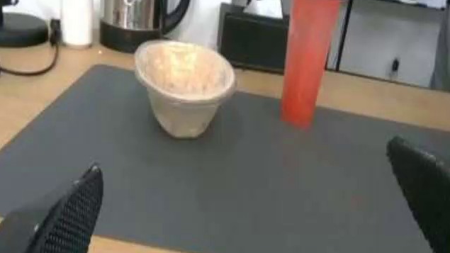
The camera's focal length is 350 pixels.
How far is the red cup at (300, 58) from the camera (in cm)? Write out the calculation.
Physical size ≈ 6.3 cm
Endpoints: (286, 55), (325, 63)
Apparent size = √((325 - 286)² + (63 - 55)²) = 40 px
Distance = focal length · physical size / apparent size = 350 · 6.3 / 40 = 55.1 cm
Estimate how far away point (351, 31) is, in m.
3.097
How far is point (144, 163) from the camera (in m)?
0.444
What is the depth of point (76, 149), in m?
0.444
